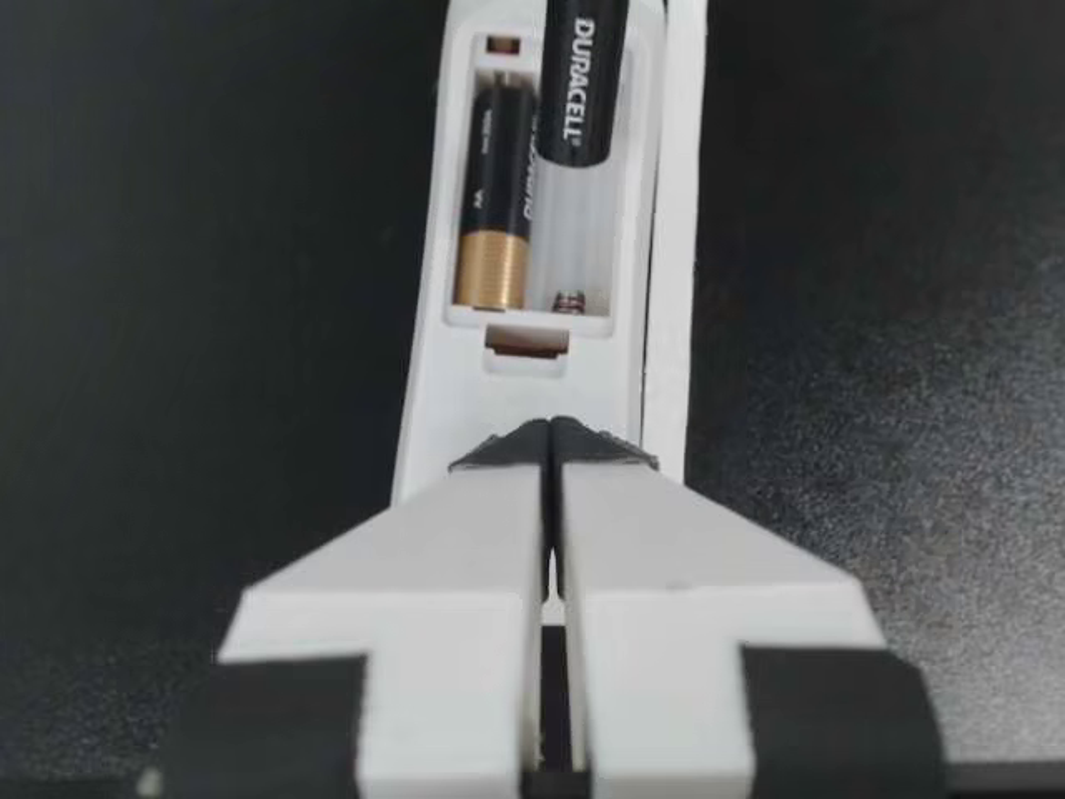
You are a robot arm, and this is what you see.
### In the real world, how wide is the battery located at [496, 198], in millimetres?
14 millimetres

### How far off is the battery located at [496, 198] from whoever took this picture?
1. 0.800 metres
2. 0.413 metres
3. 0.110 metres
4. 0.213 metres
4. 0.213 metres

